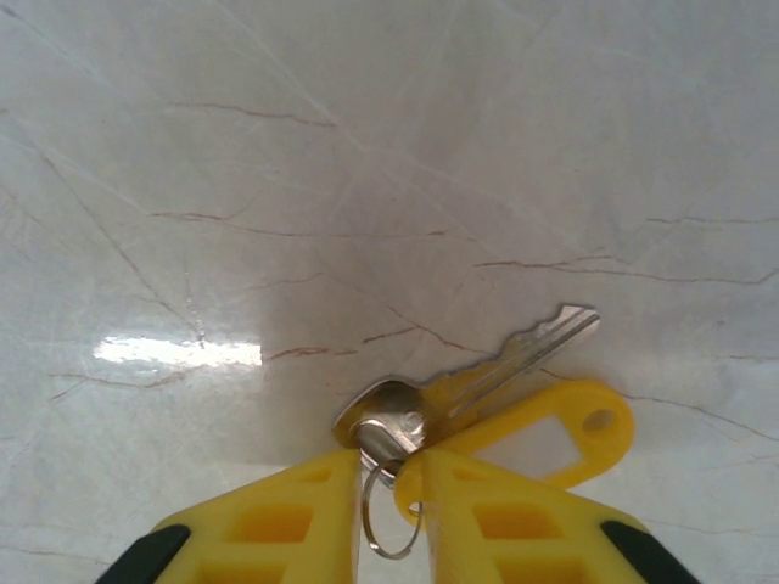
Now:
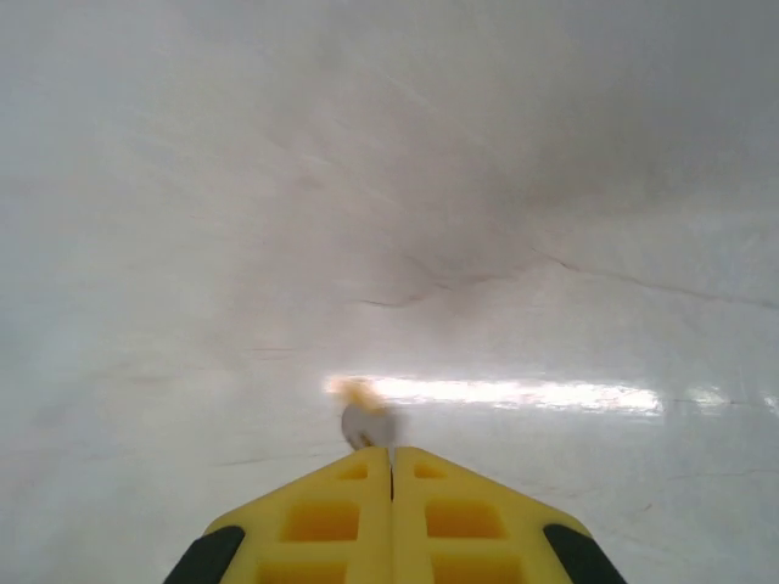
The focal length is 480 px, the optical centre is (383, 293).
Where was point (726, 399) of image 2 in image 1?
hidden
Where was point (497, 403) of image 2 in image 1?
hidden
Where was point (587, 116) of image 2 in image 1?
[517, 82]
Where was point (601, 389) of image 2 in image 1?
hidden
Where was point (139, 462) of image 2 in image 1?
out of view
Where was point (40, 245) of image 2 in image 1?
out of view
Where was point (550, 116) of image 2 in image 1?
[452, 68]
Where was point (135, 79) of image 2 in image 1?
out of view
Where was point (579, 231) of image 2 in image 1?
[473, 287]
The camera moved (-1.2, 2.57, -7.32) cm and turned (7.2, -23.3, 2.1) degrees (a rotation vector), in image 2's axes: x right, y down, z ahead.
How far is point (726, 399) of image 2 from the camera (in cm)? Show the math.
In image 1: hidden, so can't triangulate
Depth ≈ 14.2 cm
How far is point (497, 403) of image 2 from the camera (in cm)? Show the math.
In image 1: hidden, so can't triangulate
Depth ≈ 16.8 cm
